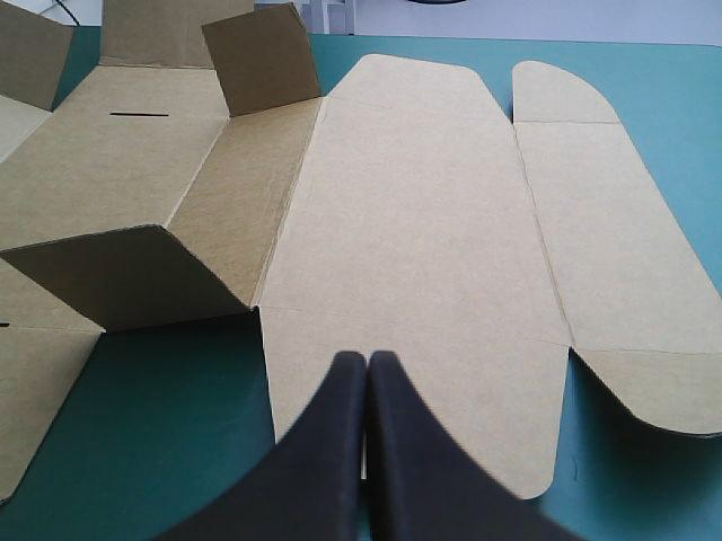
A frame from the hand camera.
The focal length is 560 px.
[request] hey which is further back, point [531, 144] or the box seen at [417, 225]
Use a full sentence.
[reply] Of point [531, 144] and the box seen at [417, 225], the one sitting further away is point [531, 144].
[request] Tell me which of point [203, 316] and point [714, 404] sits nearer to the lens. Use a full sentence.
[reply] Looking at point [203, 316] and point [714, 404], what sits nearer the lens is point [714, 404].
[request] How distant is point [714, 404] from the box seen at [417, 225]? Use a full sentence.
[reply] As the crow flies, the box seen at [417, 225] to point [714, 404] is 7.7 inches.
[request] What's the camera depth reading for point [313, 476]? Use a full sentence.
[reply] The photo places point [313, 476] at a depth of 2.9 inches.
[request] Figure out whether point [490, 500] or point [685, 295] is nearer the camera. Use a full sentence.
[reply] Of point [490, 500] and point [685, 295], the one nearer the lens is point [490, 500].
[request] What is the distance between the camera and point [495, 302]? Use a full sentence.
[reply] In this image, the depth of point [495, 302] is roughly 13.2 inches.
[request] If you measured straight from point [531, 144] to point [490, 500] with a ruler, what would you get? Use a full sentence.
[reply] In the real scene, point [531, 144] and point [490, 500] are separated by 17.0 inches, point to point.
